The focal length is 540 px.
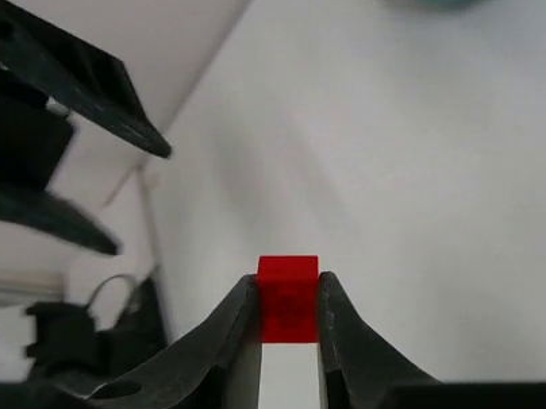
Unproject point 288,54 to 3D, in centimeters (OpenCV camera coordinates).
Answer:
(1.7, -15.6, 56.0)

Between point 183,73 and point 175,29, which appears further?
point 183,73

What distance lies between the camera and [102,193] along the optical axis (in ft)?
2.74

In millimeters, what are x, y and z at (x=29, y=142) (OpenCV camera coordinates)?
(-124, -32, 280)

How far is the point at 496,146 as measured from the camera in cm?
34.2

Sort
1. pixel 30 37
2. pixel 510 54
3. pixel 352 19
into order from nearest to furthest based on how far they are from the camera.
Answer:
pixel 30 37 → pixel 510 54 → pixel 352 19

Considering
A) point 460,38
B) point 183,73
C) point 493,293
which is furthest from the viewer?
point 183,73

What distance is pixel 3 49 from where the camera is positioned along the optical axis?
0.754 ft

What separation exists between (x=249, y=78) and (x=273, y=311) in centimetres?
52.8

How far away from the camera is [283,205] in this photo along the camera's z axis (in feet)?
1.67

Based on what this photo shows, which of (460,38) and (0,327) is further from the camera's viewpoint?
(0,327)

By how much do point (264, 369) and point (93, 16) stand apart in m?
0.63

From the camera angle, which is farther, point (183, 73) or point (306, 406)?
point (183, 73)

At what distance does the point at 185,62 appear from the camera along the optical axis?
2.327 feet

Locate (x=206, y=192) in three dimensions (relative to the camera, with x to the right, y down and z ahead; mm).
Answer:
(-77, -14, 632)

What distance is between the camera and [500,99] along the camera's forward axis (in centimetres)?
34.7

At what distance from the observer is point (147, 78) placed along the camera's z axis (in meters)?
0.71

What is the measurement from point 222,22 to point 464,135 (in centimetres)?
41.4

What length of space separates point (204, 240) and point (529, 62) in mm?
390

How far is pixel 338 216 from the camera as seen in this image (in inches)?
17.57

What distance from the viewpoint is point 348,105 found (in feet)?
1.53

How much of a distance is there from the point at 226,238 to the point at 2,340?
234 mm

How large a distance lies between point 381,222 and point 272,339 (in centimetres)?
32.3
